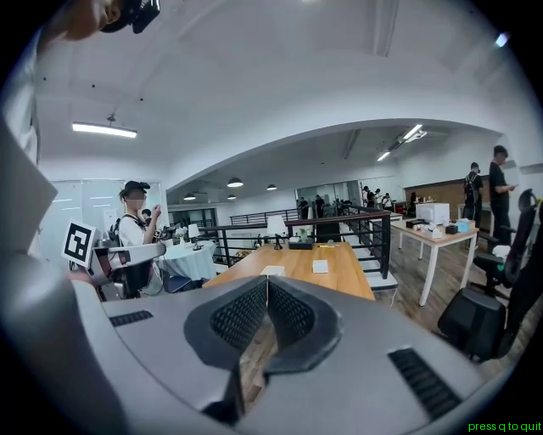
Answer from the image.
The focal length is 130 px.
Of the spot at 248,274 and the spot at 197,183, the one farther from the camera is the spot at 197,183.
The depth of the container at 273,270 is 2.7 feet.
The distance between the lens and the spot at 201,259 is 5.3 feet.
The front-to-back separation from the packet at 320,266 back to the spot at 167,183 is 7.2 feet.
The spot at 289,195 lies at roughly 22.9 feet from the camera.
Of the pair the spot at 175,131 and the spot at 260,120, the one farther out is the spot at 175,131.
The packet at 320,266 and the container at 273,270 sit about 1.0 feet from each other.
